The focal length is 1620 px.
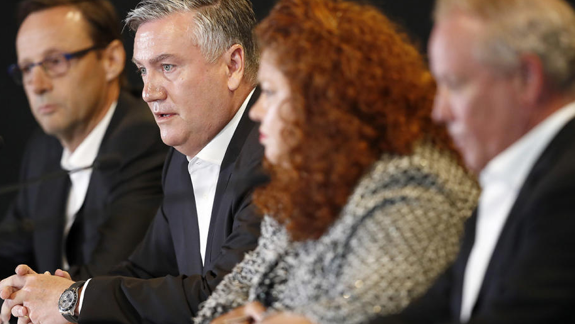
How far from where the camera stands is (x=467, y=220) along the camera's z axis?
316 centimetres

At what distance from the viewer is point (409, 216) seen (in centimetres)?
305

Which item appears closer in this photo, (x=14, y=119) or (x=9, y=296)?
(x=9, y=296)

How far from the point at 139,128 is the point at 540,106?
13.6ft

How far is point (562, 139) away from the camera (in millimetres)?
2782

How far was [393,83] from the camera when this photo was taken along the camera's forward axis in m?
3.31

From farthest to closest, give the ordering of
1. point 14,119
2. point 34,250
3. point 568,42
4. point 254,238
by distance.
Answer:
point 14,119, point 34,250, point 254,238, point 568,42

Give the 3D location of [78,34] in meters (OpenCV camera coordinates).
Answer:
(-0.96, -0.58, 7.44)

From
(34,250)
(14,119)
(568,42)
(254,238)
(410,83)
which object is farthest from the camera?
(14,119)

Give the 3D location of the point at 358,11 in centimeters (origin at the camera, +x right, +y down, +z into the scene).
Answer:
(16, -33, 357)

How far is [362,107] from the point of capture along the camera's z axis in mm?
3252

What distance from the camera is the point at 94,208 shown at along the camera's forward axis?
6663 mm

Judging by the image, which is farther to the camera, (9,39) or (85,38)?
(9,39)

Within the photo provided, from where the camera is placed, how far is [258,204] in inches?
150

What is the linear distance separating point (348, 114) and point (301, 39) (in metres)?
0.22

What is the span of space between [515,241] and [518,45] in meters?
0.34

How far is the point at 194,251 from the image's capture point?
507 cm

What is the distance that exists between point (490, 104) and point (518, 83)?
0.07 metres

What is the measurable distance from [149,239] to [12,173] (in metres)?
3.81

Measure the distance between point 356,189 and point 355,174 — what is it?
0.12ft

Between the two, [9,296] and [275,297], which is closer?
[275,297]

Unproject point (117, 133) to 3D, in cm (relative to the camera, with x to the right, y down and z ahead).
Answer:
(-72, -12, 691)

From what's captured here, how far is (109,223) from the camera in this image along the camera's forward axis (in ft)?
20.7
